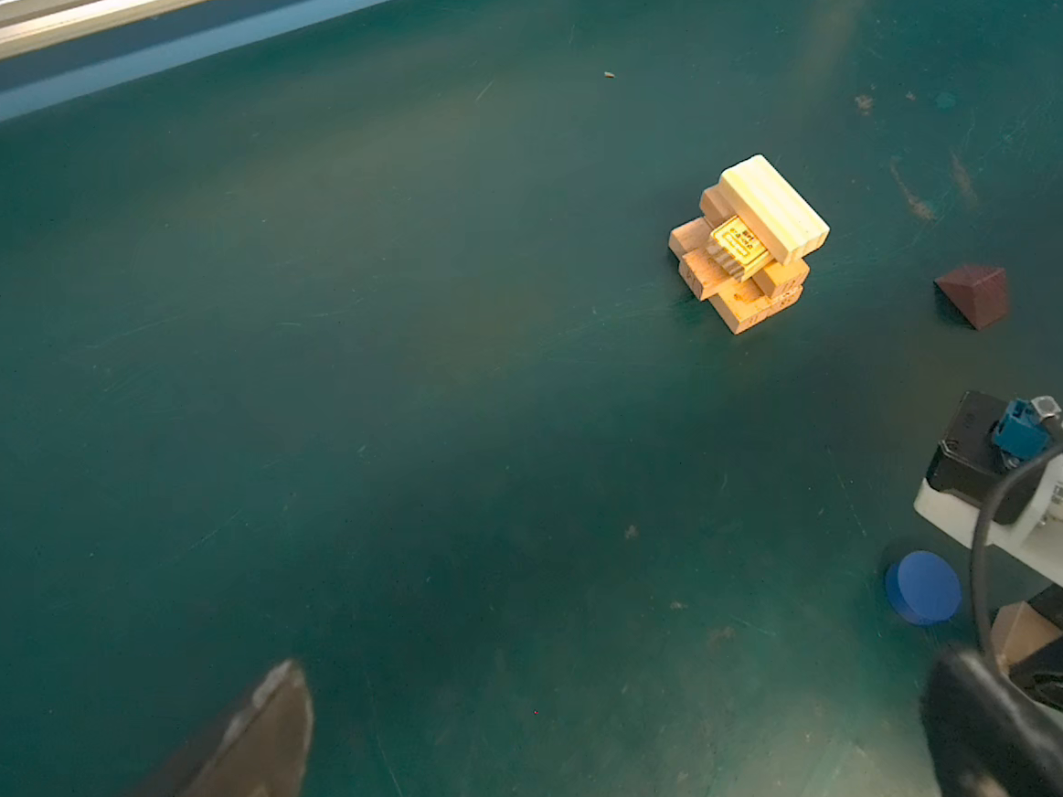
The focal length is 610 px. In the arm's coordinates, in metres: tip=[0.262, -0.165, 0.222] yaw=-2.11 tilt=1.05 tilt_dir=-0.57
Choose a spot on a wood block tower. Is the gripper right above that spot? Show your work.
Wood block tower: pixel (750, 237)
Spot straight below the gripper: (581, 737)
Error right in the picture ≈ 0.089 m
Error up in the picture ≈ 0.215 m
Picture right, in the arm's axes = (cos(yaw), sin(yaw)) = (cos(-2.11), sin(-2.11)) = (-0.513, -0.858)
Picture up, in the arm's axes = (-sin(yaw), cos(yaw)) = (0.858, -0.513)
Move = error right × picture right + error up × picture up = 0.089 × (-0.513, -0.858) + 0.215 × (0.858, -0.513) = (0.139, -0.187) m
Target = tip + move = (0.262, -0.165) + (0.139, -0.187) = (0.401, -0.352) m
Distance to move = √(0.139² + (-0.187)²) = 0.233 m
Lined up (within 0.02 m)? 0.233 ≥ 0.02, so no
